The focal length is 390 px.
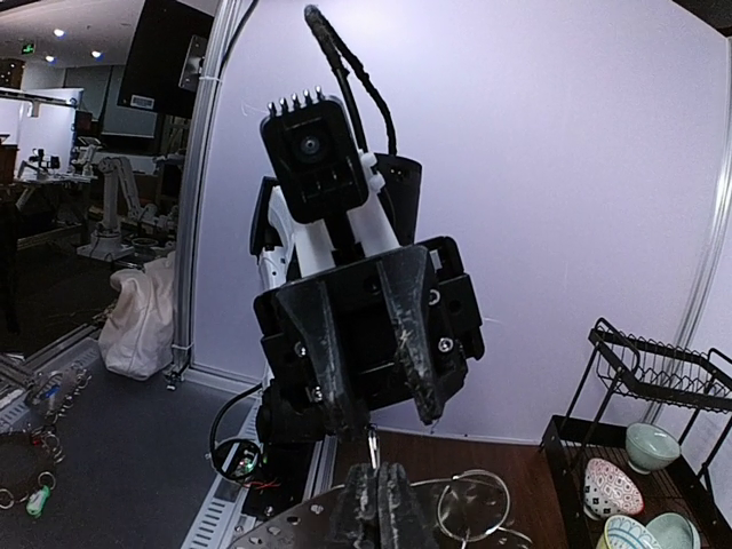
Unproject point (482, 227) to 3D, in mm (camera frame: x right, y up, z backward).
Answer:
(183, 72, -620)

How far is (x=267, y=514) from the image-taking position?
1.298 feet

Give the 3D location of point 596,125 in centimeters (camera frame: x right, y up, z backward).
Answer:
(39.6, 25.5, -57.0)

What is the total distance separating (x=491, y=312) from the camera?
0.654 meters

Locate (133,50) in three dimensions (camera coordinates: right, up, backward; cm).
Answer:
(-41.8, 38.7, -51.8)

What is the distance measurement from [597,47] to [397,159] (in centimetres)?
59.0

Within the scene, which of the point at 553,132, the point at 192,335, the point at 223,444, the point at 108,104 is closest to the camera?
the point at 223,444

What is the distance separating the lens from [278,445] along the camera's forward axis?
489 millimetres

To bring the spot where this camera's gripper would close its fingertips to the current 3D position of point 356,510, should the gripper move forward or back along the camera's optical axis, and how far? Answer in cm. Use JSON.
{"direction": "back", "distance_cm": 2.3}

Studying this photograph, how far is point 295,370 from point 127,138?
548.9cm

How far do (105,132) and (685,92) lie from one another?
19.155 feet

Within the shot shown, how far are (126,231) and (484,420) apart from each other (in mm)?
1200

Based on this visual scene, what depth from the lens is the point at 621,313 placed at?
651mm

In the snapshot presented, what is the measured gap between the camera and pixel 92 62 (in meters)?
3.750

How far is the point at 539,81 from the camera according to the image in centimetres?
55.8

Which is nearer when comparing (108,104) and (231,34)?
(231,34)

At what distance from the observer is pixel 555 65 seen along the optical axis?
1.801 ft

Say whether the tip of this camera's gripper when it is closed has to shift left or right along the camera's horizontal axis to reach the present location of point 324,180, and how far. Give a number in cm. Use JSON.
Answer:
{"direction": "left", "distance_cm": 2.2}

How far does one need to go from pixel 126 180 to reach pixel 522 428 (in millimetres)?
1267

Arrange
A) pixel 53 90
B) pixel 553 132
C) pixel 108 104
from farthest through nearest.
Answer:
pixel 108 104
pixel 53 90
pixel 553 132

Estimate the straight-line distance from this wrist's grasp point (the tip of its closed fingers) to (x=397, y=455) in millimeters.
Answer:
537

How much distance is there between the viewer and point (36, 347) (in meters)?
1.591

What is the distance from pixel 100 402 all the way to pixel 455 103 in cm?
75.2

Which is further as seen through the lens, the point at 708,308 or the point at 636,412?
the point at 636,412

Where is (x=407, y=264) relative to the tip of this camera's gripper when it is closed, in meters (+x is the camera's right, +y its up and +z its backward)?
(0.012, 0.057, -0.056)

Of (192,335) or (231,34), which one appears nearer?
(231,34)

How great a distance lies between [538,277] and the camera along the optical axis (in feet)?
2.093
